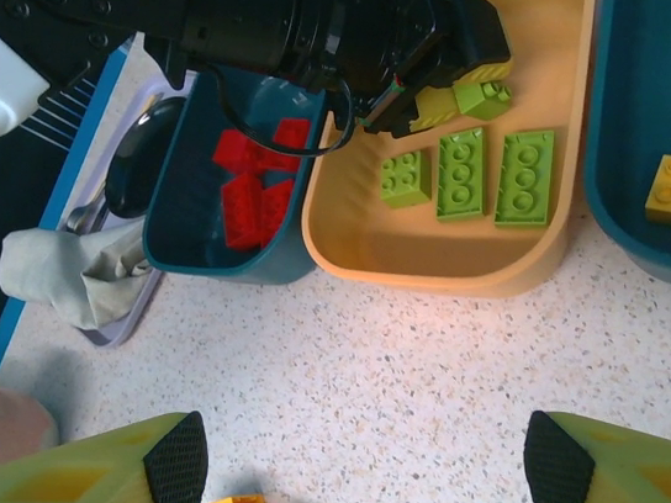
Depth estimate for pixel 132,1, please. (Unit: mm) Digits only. 178
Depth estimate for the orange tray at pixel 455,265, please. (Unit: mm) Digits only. 313
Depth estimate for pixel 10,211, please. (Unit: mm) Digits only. 679
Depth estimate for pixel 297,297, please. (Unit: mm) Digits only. 382
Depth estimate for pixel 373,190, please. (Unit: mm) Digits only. 366
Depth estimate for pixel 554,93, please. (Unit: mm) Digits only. 316
